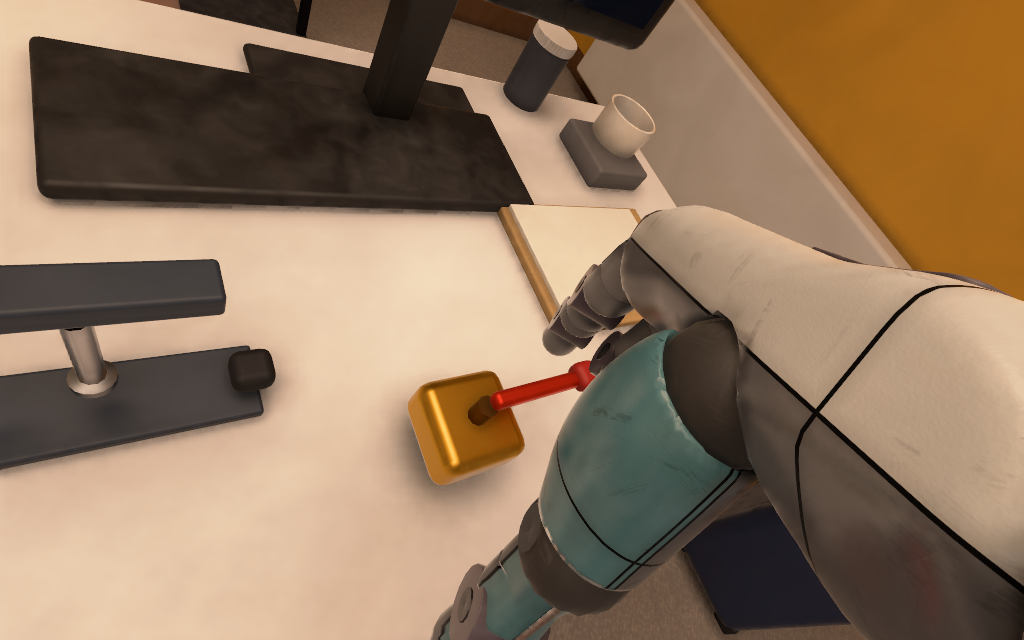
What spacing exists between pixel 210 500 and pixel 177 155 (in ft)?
1.003

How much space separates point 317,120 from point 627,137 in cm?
47.6

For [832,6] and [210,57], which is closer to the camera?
[210,57]

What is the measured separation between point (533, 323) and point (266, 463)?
31.5 centimetres

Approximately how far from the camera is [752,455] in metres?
0.083

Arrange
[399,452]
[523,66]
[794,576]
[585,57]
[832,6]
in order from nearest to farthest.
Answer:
[399,452]
[523,66]
[794,576]
[832,6]
[585,57]

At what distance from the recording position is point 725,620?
4.306ft

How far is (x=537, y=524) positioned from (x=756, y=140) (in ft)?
6.818

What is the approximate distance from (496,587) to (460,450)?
0.242 meters

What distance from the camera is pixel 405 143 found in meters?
0.601

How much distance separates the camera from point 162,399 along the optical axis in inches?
13.64

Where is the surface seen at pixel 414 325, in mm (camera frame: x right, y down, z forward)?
(-99, 6, 495)

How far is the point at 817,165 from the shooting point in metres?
1.705

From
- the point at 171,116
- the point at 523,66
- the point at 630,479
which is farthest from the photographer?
the point at 523,66

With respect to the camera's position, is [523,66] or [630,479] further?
[523,66]

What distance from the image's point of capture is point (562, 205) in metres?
0.735

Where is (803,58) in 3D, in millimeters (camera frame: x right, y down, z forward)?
(1095, -982, 1836)

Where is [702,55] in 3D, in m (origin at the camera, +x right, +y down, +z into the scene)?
(0.767, -1.066, 1.969)

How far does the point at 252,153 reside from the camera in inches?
18.96

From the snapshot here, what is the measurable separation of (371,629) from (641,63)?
2.403 metres

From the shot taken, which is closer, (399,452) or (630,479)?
(630,479)

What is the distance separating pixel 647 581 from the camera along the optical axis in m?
1.314

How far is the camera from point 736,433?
0.087m
